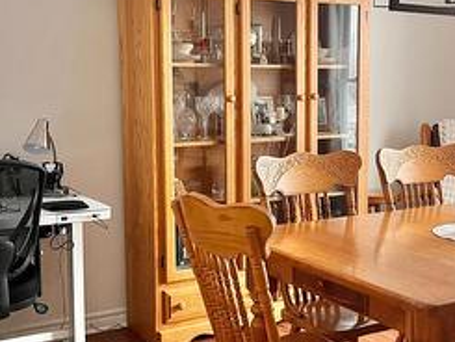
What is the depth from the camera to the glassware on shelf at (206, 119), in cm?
382.0
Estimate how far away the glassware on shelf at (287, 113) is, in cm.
407.8
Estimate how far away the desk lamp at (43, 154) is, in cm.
354.7
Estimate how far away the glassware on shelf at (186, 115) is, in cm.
376.0
